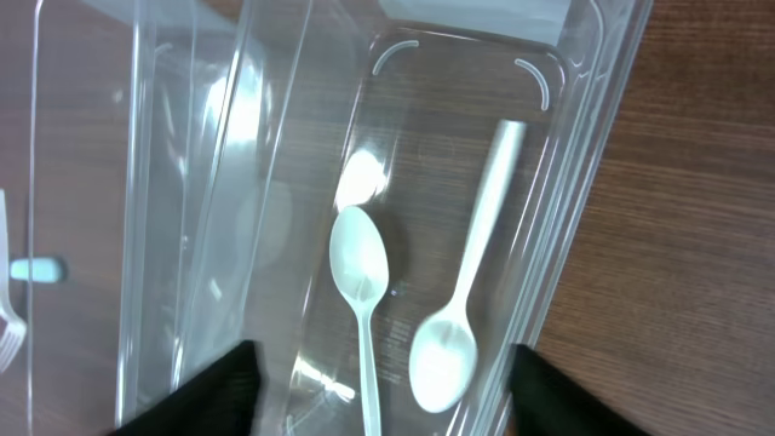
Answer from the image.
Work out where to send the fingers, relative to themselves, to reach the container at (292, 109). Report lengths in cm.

6.1 centimeters left, 2.8 centimeters up, 18.9 centimeters forward

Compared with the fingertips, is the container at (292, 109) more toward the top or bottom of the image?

Top

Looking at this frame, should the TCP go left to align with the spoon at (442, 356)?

No

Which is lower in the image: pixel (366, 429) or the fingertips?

Pixel (366, 429)

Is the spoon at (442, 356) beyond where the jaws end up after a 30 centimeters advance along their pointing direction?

No

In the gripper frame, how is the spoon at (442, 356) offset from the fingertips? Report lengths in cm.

3.4 centimeters right, 9.9 centimeters down, 10.3 centimeters forward

